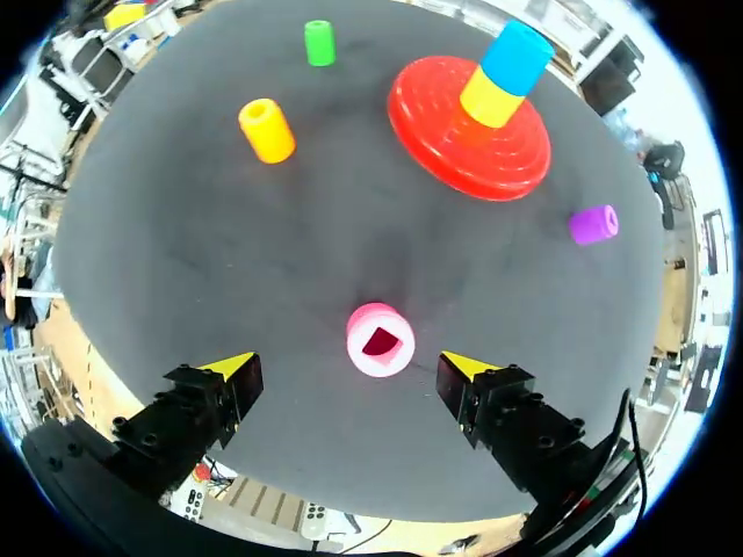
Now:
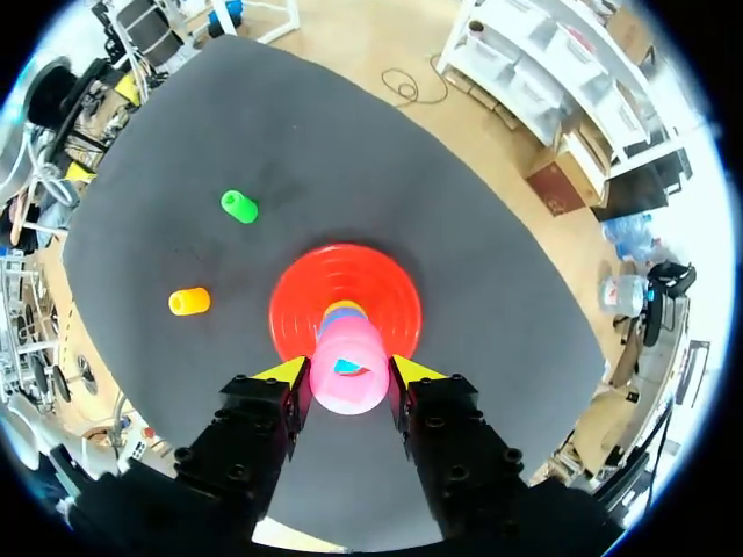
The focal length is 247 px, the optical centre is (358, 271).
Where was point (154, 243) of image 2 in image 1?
[183, 130]
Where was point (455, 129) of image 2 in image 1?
hidden
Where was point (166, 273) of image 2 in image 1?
[206, 146]
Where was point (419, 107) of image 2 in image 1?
hidden
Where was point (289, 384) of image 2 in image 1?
on the gripper
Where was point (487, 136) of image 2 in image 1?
hidden
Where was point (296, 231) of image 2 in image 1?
[383, 61]
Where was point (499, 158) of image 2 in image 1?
hidden
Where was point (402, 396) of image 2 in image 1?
on the gripper
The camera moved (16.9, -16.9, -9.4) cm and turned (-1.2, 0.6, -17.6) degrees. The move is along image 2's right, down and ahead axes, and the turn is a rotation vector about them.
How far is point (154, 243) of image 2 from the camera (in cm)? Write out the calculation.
Match in image 1: (183, 130)
Lens distortion: too large to triangulate
Depth ≈ 27.4 cm
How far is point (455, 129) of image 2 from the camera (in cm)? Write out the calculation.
Match in image 1: hidden, so can't triangulate
Depth ≈ 112.2 cm
